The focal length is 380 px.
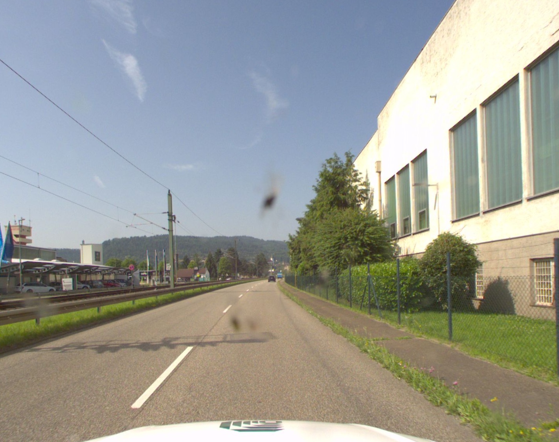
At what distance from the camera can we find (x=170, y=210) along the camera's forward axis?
3611 cm

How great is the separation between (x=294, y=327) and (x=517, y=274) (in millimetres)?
7436

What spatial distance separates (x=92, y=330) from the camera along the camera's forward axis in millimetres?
10299

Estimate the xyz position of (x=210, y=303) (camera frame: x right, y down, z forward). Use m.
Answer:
(-4.03, 4.66, 21.19)

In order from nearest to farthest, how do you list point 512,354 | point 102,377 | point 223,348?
point 102,377 → point 512,354 → point 223,348

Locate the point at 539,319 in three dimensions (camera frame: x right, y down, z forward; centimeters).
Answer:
(719, 275, 1104)

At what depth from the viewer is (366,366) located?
6317 mm

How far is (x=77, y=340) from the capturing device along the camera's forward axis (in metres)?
8.59

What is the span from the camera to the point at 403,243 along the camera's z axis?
23.2m

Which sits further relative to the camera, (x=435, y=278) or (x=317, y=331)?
(x=435, y=278)

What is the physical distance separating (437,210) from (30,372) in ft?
57.7

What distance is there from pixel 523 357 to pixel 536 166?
8.47m

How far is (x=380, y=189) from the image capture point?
90.5 feet

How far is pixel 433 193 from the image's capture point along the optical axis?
1929cm

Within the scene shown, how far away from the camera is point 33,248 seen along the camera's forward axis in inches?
2650

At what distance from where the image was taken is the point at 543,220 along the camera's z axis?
1180cm

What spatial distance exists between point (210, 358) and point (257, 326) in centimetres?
469

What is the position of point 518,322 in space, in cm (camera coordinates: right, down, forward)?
(606, 262, 1009)

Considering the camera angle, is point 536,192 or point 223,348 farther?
point 536,192

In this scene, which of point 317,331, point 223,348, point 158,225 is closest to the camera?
point 223,348

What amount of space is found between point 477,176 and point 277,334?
1078cm

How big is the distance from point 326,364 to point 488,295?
410 inches

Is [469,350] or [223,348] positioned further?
[223,348]
